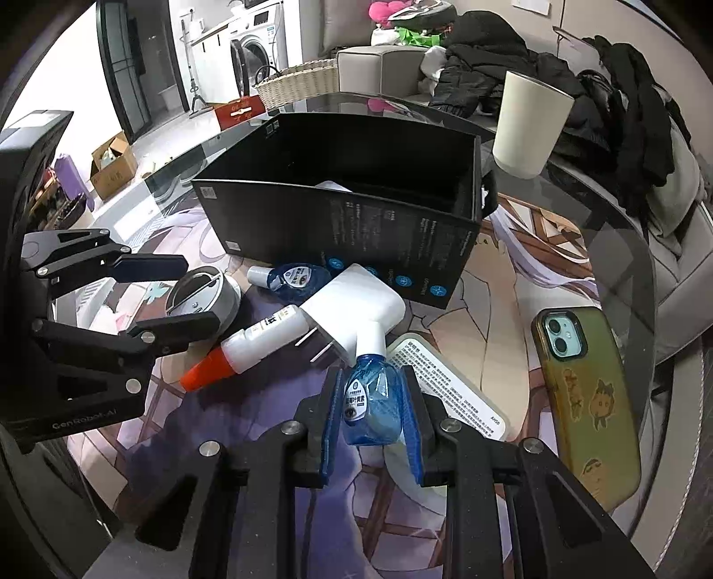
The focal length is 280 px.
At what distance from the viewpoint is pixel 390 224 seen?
0.127 meters

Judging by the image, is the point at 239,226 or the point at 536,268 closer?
the point at 239,226

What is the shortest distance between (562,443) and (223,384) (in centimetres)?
20.9

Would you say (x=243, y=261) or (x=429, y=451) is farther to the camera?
(x=243, y=261)

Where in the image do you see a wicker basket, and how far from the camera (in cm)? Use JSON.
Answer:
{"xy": [299, 83], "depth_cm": 77.0}

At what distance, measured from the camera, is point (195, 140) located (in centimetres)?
140.5

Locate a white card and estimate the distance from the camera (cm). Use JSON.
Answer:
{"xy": [450, 388], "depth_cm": 12.8}

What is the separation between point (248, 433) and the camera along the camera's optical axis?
0.427ft

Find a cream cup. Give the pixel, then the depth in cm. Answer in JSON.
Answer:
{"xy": [528, 125], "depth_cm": 21.2}

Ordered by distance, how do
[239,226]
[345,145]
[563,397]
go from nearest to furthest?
[563,397] < [239,226] < [345,145]

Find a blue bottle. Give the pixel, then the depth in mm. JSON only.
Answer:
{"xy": [370, 401], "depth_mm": 105}

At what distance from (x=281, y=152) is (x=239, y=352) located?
0.607ft

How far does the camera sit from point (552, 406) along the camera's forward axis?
135mm

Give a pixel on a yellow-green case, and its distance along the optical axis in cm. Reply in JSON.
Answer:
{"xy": [584, 401], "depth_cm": 12.7}

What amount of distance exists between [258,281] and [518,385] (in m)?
0.178

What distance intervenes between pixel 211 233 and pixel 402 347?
0.196 metres

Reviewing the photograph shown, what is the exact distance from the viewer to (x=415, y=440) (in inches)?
2.98

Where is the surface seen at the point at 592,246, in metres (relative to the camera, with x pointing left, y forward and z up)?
(-0.255, 0.228, 0.071)

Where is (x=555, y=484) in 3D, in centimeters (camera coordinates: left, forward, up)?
(-5.2, 5.1, -4.9)

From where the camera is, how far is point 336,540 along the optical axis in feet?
0.332

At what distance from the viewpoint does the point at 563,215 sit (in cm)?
24.6

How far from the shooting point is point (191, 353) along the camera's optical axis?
0.153m
